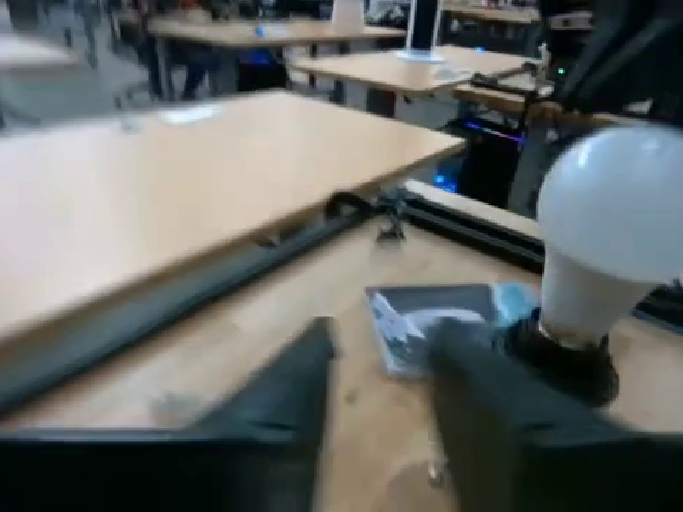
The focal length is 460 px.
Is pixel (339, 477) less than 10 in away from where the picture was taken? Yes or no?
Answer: No.
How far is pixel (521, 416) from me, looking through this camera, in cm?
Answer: 6.2
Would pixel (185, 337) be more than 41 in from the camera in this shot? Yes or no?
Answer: No.
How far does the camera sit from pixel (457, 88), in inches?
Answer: 82.1
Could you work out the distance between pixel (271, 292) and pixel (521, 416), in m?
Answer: 0.534
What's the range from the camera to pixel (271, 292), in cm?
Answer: 58.3
